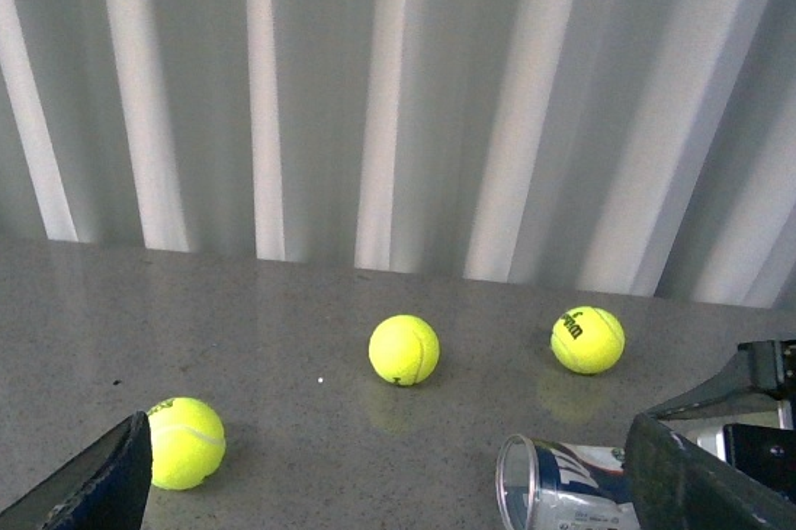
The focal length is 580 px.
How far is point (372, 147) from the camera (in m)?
0.675
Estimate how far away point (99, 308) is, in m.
0.649
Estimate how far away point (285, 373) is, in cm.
56.4
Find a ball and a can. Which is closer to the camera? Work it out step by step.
Ball: pixel (587, 337), depth ≈ 55.8 cm
Can: pixel (561, 492), depth ≈ 36.4 cm
Compare the depths: 36.4 < 55.8
Closer to the camera: can
